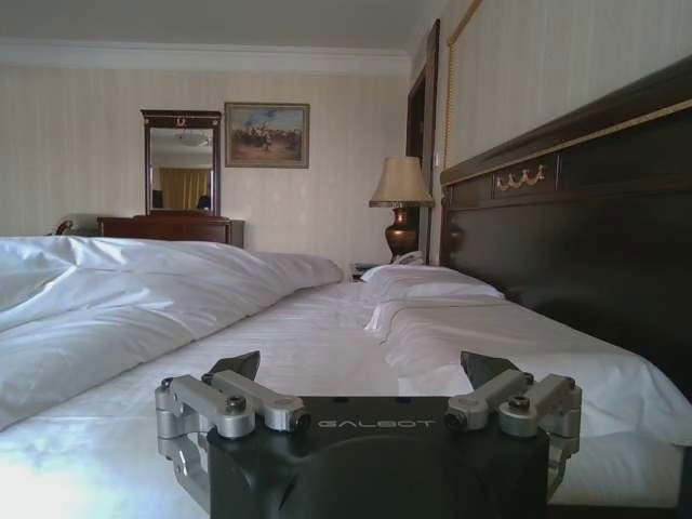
depth of point (x=152, y=161) ... 3.944 m.
the bed at (x=324, y=345)/point (x=114, y=423) closer to camera ... Point (x=114, y=423).
point (x=240, y=209) range from camera ... 4.035 m.
lens-to-point (x=556, y=234) distance ... 1.142 m.
farthest of point (x=40, y=357) and point (x=573, y=191) ... Point (x=573, y=191).
estimated depth of point (x=580, y=271) ... 1.026 m.
range point (x=580, y=271) to the bed at (x=324, y=345) ... 0.659 m.
